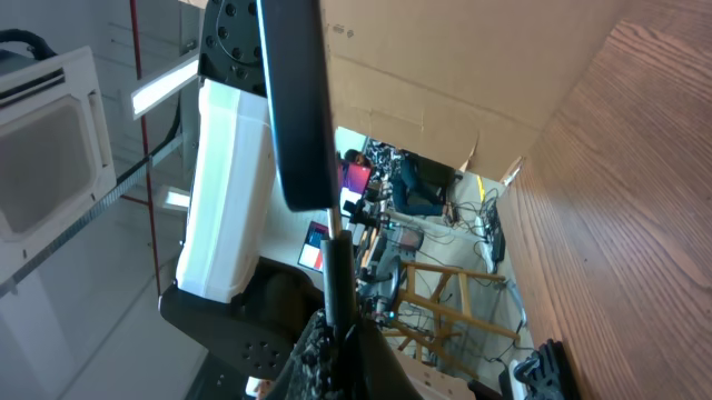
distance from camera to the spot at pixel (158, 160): 368.9 cm
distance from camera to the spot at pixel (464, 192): 360.7 cm
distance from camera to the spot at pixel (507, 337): 232.0 cm
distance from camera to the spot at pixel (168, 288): 30.7 cm
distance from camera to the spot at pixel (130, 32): 322.1 cm
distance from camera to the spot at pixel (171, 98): 381.2 cm
